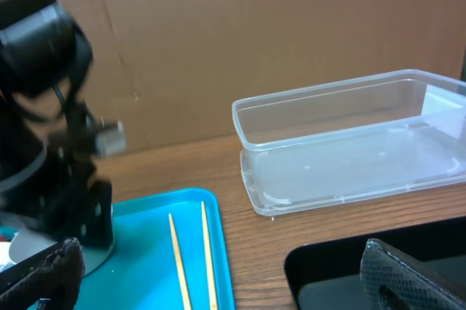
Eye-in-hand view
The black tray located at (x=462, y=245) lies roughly thirty centimetres from the fingertips.
